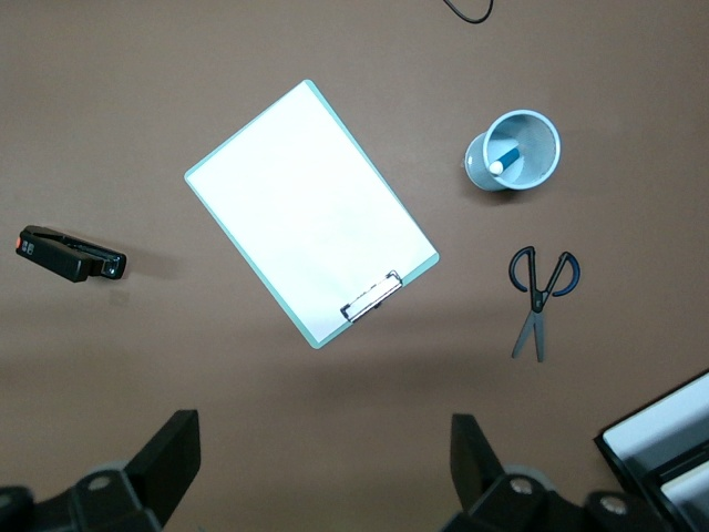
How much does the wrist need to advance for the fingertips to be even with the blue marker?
32.8cm
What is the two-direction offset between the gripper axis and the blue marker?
right: 16.8cm, then up: 13.3cm
